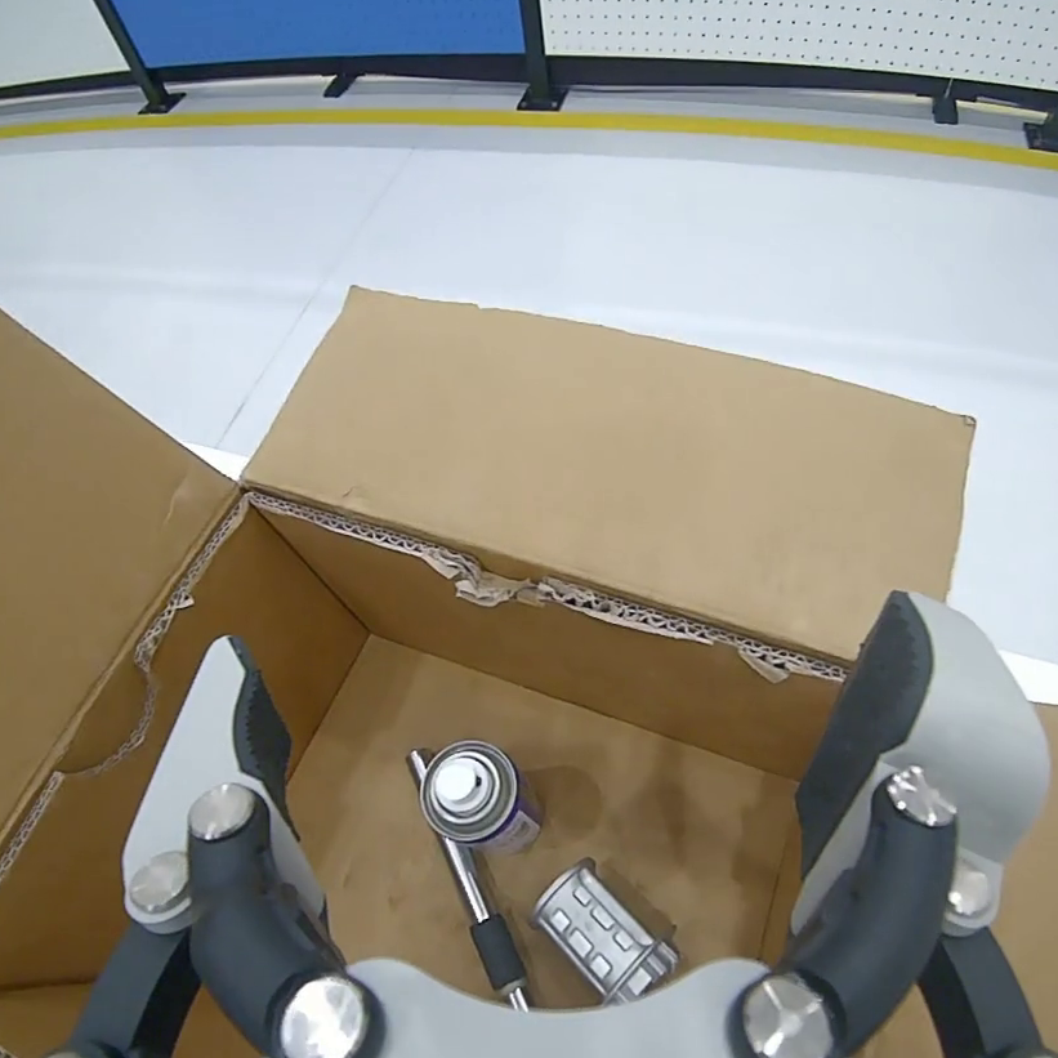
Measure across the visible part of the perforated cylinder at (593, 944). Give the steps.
Physical size ≈ 3.4 cm
Edge pixels: (573, 964), (629, 911)
Size in the image = √((629 - 573)² + (964 - 911)²) = 77 px
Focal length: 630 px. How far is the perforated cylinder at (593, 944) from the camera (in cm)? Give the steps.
Depth = focal length × physical size / size in the image = 630 × 3.4 / 77 = 27.8 cm
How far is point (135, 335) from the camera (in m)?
1.499
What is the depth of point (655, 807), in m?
0.350
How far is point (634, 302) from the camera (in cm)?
142.2
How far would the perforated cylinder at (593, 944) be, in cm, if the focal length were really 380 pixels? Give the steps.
Depth = focal length × physical size / size in the image = 380 × 3.4 / 77 = 16.8 cm
